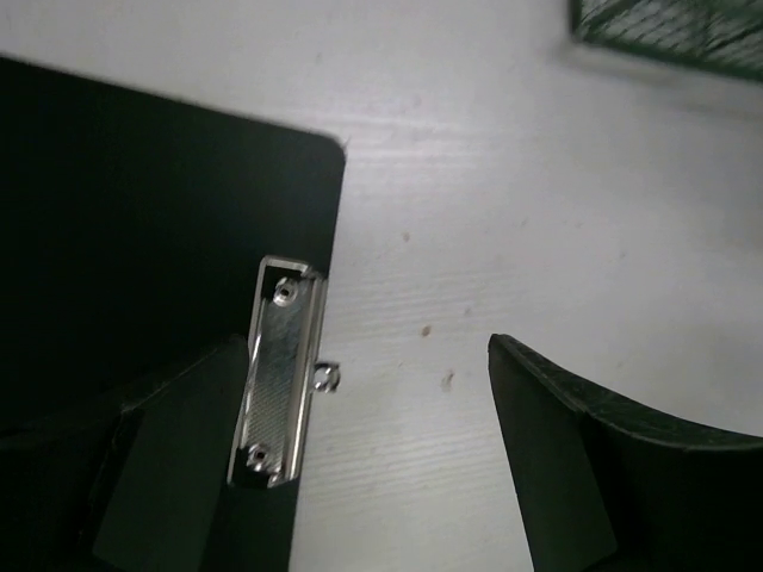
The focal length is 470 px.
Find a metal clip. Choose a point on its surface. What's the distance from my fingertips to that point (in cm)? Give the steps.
Where the fingertips would meet: pixel (366, 343), depth ≈ 14.9 cm
Metal clip: pixel (287, 372), depth ≈ 20.6 cm
Forward = object depth - fingertip depth = 20.6 - 14.9 = 5.7 cm
Right of the fingertips ≈ -3.7 cm
Down from the fingertips ≈ 1.9 cm
Total distance = sqrt(forward^2 + right^2 + down^2) = sqrt(5.7^2 + (-3.7)^2 + 1.9^2) = 7.1 cm
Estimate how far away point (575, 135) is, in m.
0.25
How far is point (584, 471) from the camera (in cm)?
7.8
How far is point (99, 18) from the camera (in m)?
0.18
